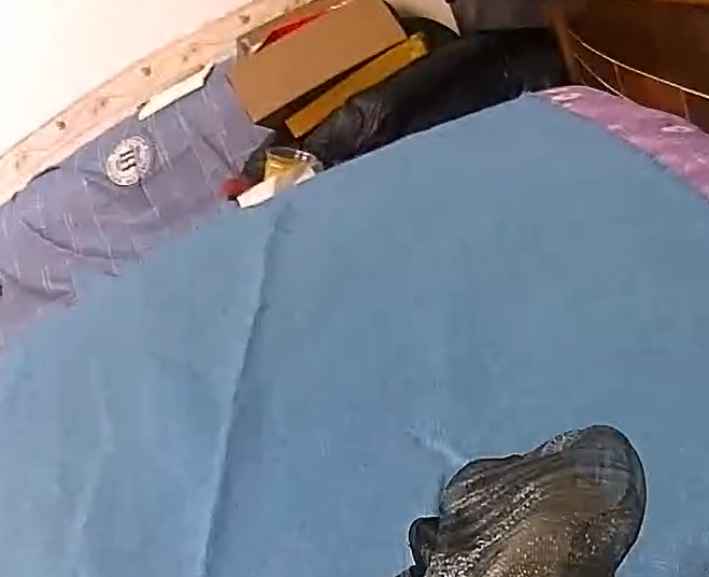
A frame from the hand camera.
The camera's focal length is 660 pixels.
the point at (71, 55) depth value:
1733 millimetres
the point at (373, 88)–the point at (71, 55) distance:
1036 millimetres
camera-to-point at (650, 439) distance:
209 millimetres
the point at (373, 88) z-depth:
1253 millimetres
